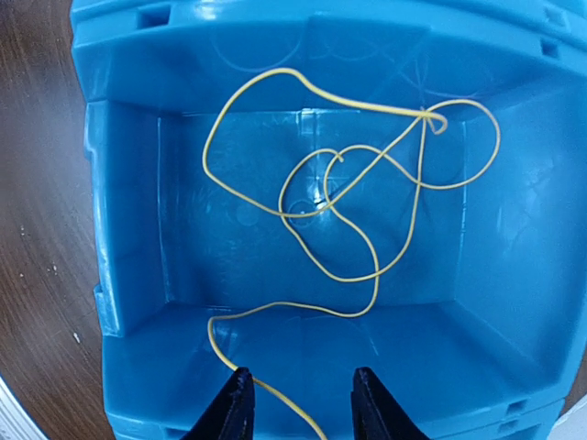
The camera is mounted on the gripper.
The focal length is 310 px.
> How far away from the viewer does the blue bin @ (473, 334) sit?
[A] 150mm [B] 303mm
A
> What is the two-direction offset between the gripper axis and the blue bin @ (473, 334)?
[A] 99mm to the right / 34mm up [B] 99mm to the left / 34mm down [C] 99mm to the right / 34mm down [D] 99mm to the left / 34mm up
C
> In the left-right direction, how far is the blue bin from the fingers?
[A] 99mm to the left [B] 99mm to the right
B
